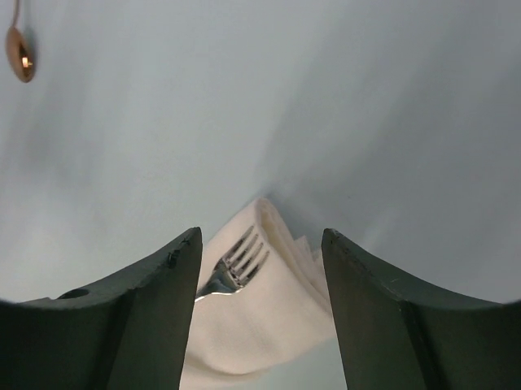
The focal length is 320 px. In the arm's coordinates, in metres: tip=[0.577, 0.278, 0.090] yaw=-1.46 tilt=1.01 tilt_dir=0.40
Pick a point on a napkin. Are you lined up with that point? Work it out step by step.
Napkin: pixel (254, 329)
Where the gripper would land, going straight down: (304, 227)
Offset right in the picture: about -0.034 m
Offset up in the picture: about -0.068 m
Picture right, in the arm's axes = (cos(yaw), sin(yaw)) = (cos(-1.46), sin(-1.46)) = (0.111, -0.994)
Picture up, in the arm's axes = (-sin(yaw), cos(yaw)) = (0.994, 0.111)
Move = offset right * picture right + offset up * picture up = -0.034 * (0.111, -0.994) + (-0.068) * (0.994, 0.111) = (-0.071, 0.026) m
New position = tip + move = (0.577, 0.278) + (-0.071, 0.026) = (0.506, 0.304) m
Length of the move = sqrt((-0.071)^2 + 0.026^2) = 0.076 m
Lined up (within 0.02 m)? 0.076 >= 0.02, so no
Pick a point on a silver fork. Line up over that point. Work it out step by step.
Silver fork: pixel (230, 278)
Where the gripper would land, going straight down: (304, 227)
Offset right in the picture: about -0.050 m
Offset up in the picture: about -0.035 m
Picture right, in the arm's axes = (cos(yaw), sin(yaw)) = (cos(-1.46), sin(-1.46)) = (0.111, -0.994)
Picture up, in the arm's axes = (-sin(yaw), cos(yaw)) = (0.994, 0.111)
Move = offset right * picture right + offset up * picture up = -0.050 * (0.111, -0.994) + (-0.035) * (0.994, 0.111) = (-0.040, 0.046) m
New position = tip + move = (0.577, 0.278) + (-0.040, 0.046) = (0.537, 0.324) m
Length of the move = sqrt((-0.040)^2 + 0.046^2) = 0.061 m
Lined up already (within 0.02 m)? 0.061 >= 0.02, so no
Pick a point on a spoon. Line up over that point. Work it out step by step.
Spoon: pixel (19, 53)
Where the gripper would land, going straight down: (304, 227)
Offset right in the picture: about -0.305 m
Offset up in the picture: about 0.181 m
Picture right, in the arm's axes = (cos(yaw), sin(yaw)) = (cos(-1.46), sin(-1.46)) = (0.111, -0.994)
Picture up, in the arm's axes = (-sin(yaw), cos(yaw)) = (0.994, 0.111)
Move = offset right * picture right + offset up * picture up = -0.305 * (0.111, -0.994) + 0.181 * (0.994, 0.111) = (0.146, 0.323) m
New position = tip + move = (0.577, 0.278) + (0.146, 0.323) = (0.723, 0.601) m
Length of the move = sqrt(0.146^2 + 0.323^2) = 0.354 m
Lined up already (within 0.02 m)? 0.354 >= 0.02, so no
